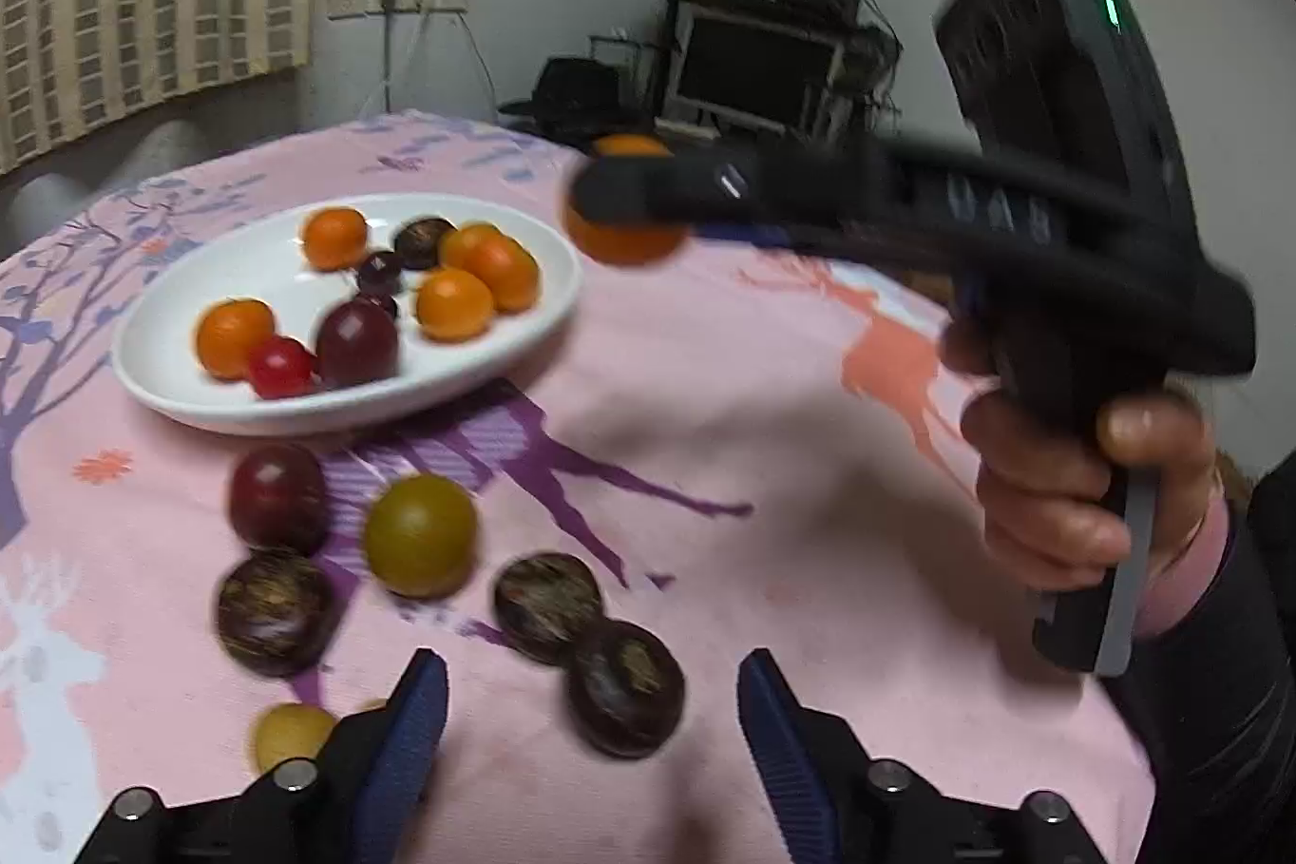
- Which direction, right or left, gets the yellow-green fruit seen at (418,532) over to the plate seen at (161,324)?
- Left
- Please state whether the plate seen at (161,324) is down or up from the yellow-green fruit seen at (418,532) in the image frame.
- Up
- The small yellow longan remains still. In the picture, must the red plum travel down or up to get to it?
- Down
- Looking at the gripper camera image, is the yellow-green fruit seen at (418,532) wider than 0.02 m?
- Yes
- Which way sideways should the red plum move so that it sits halfway across the photo horizontally?
- Right
- If the small yellow longan stays put, does the plate seen at (161,324) need a nudge closer to the camera or farther from the camera to meet it?
- Closer
- To reach where the plate seen at (161,324) sits, must the red plum move closer to the camera or farther from the camera?
- Farther
- Judging by depth from the camera, is the yellow-green fruit seen at (418,532) farther or closer than the plate seen at (161,324)?
- Closer
